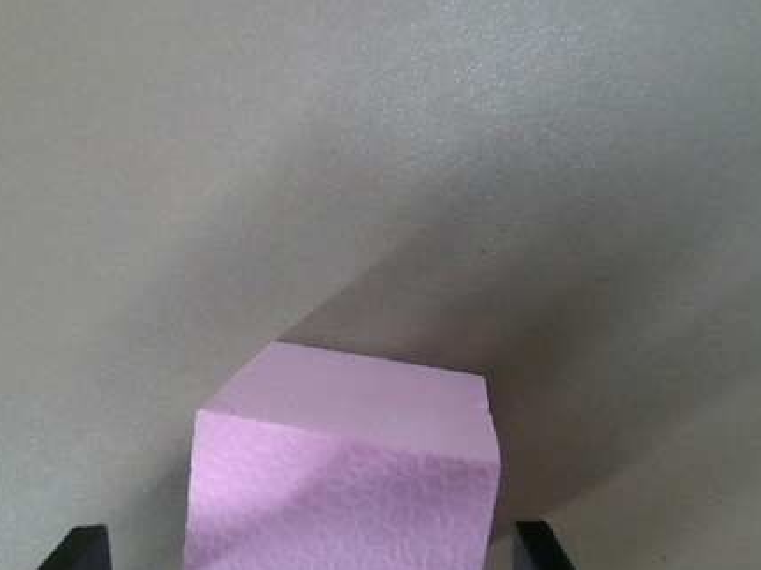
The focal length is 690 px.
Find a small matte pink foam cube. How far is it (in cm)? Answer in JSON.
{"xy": [345, 470], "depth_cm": 13.6}
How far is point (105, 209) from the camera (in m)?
0.20
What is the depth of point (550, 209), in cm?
18.0
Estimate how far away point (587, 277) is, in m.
0.18
